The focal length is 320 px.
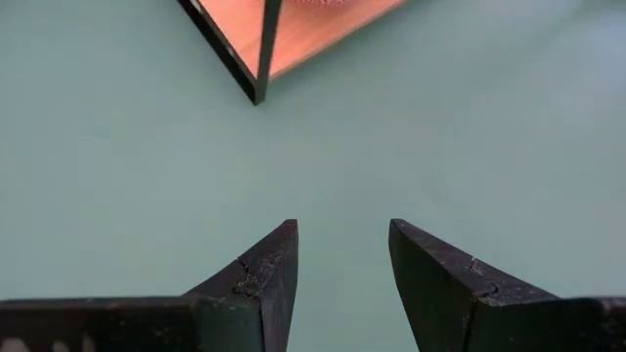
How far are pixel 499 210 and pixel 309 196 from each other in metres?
0.222

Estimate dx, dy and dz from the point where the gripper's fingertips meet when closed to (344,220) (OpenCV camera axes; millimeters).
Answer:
(17, 19, 186)

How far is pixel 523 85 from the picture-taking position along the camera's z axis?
39.2cm

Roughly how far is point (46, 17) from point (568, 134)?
0.563 meters

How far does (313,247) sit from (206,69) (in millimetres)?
184

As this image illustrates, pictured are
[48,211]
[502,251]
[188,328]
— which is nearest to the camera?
[188,328]

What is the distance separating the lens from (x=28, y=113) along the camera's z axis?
0.235 metres

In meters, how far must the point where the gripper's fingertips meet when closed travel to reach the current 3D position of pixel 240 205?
0.177

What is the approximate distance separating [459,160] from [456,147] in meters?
0.015

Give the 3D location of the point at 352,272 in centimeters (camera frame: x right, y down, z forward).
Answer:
(3.4, 8.5, 29.1)

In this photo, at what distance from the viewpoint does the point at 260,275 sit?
6.7cm

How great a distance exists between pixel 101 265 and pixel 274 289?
8.99 inches

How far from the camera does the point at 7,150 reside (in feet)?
0.753

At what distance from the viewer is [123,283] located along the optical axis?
0.777ft

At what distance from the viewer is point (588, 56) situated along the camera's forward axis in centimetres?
43.6

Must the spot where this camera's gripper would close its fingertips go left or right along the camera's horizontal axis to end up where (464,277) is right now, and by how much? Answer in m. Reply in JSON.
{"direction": "right", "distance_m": 0.021}

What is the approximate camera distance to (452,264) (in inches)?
2.82

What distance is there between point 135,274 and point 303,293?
0.135m

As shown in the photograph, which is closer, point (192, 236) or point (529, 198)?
point (192, 236)

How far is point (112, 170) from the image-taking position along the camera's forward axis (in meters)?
0.246

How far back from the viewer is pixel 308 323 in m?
0.272

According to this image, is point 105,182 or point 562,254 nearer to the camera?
point 105,182

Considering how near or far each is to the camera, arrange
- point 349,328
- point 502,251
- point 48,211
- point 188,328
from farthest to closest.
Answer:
point 502,251 > point 349,328 > point 48,211 > point 188,328

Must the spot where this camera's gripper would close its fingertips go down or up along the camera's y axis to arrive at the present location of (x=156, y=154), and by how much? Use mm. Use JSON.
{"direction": "up", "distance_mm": 40}

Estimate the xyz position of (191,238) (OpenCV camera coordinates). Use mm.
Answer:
(-101, 48, 255)

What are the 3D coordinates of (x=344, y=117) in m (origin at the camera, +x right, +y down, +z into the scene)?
(0.028, -0.060, 0.312)

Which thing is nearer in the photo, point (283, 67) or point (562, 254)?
point (283, 67)
